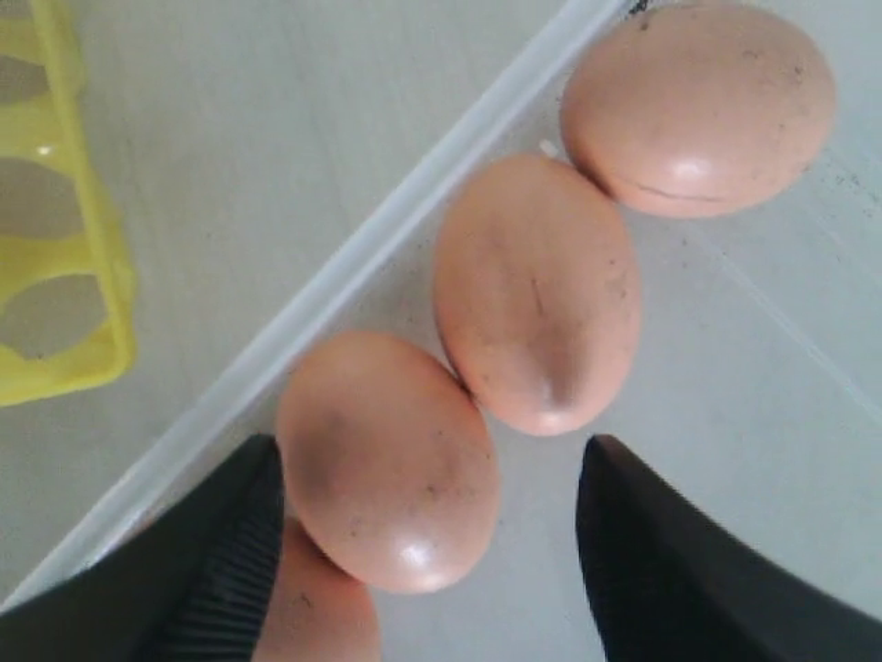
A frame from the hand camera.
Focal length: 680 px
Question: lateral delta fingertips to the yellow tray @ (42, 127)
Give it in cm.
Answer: Left 9.0 centimeters

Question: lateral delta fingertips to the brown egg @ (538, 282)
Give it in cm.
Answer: Right 1.9 centimeters

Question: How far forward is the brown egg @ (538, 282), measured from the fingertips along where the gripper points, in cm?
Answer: Roughly 1.7 centimeters

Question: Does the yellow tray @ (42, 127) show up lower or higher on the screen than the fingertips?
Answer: Higher

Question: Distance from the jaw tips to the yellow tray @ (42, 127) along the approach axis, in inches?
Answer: Roughly 2.4 inches

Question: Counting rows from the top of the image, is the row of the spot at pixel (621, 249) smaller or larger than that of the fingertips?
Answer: Smaller

